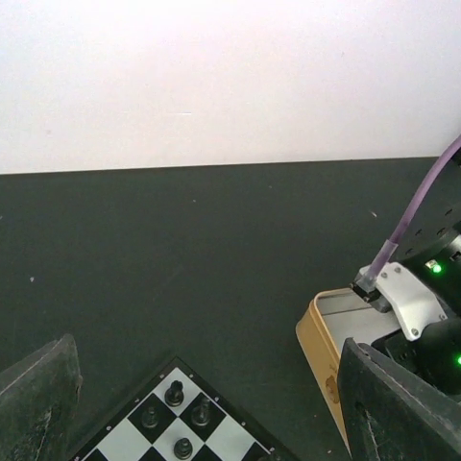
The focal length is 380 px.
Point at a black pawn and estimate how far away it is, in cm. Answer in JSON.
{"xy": [173, 396], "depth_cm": 33.7}
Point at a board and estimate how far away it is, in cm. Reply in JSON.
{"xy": [232, 436], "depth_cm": 32.6}
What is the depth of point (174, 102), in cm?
57.1
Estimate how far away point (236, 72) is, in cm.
56.5
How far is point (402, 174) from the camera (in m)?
0.725
